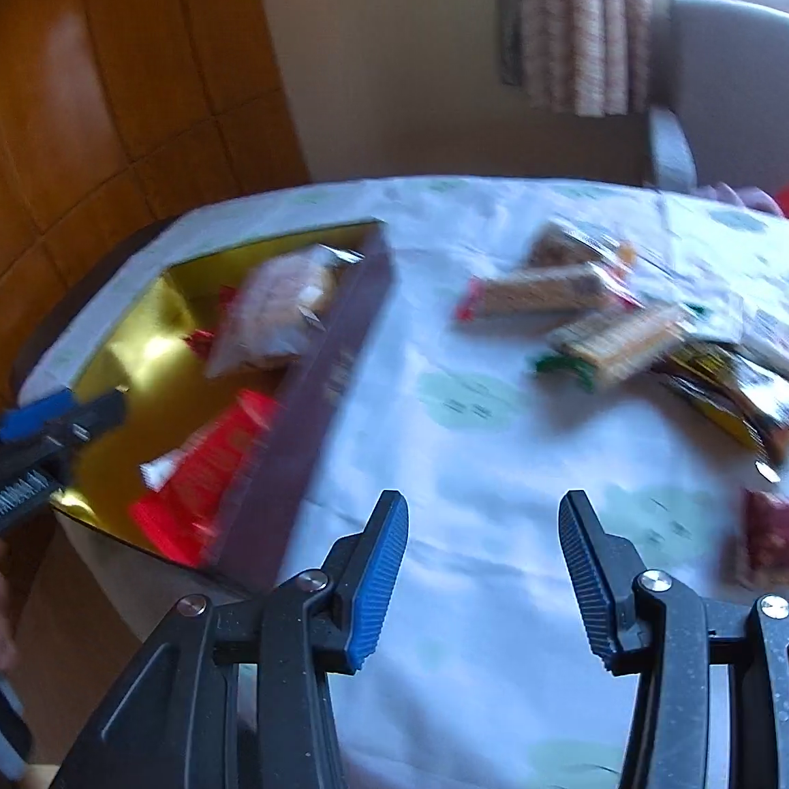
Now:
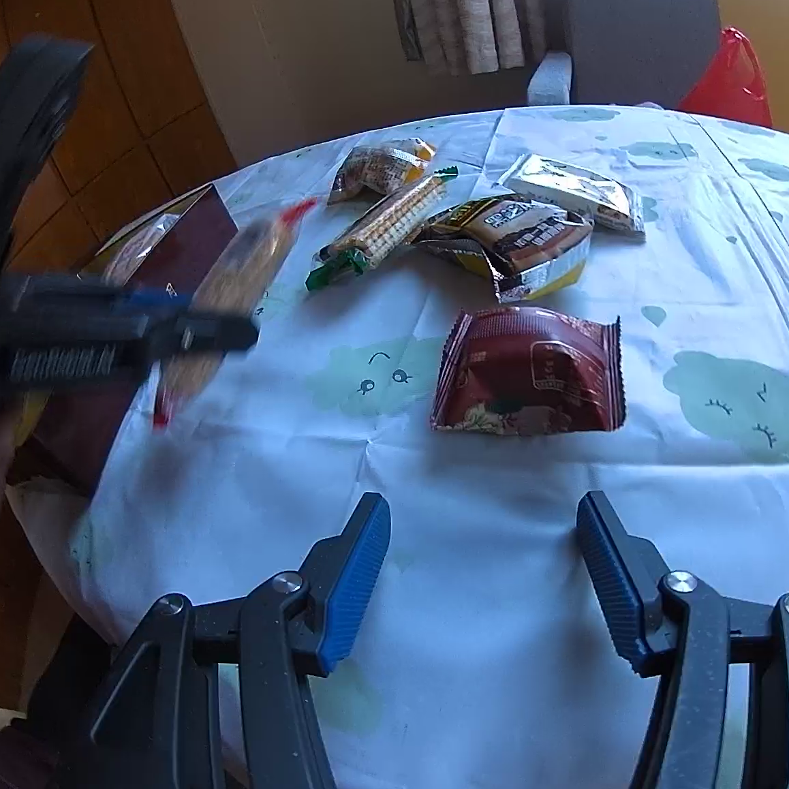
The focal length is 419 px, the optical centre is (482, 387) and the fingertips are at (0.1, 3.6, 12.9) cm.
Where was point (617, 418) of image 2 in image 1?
out of view
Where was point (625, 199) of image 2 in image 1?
out of view
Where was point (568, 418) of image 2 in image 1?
out of view
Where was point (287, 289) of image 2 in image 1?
[505, 388]
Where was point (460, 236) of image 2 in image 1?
[715, 390]
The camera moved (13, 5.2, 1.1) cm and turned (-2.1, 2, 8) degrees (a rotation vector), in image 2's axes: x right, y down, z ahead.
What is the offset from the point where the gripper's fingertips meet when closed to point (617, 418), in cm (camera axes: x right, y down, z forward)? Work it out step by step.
In image 1: out of view, so can't triangulate
Depth by eye ≈ 12.1 cm
Right of the camera ≈ 4.1 cm
Down from the camera ≈ 0.9 cm
From the fingertips = (right, down, depth) - fingertips = (4.1, 0.9, 12.1) - (0.1, 3.6, 12.9) = (4.0, -2.7, -0.8) cm
Between the fingers? no
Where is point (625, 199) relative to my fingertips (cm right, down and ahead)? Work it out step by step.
In image 1: out of view, so can't triangulate
Depth by eye ≈ 21.9 cm
Right of the camera ≈ 8.4 cm
Down from the camera ≈ -11.1 cm
From the fingertips = (right, down, depth) - fingertips = (8.4, -11.1, 21.9) - (0.1, 3.6, 12.9) = (8.3, -14.7, 9.0) cm
Between the fingers? no
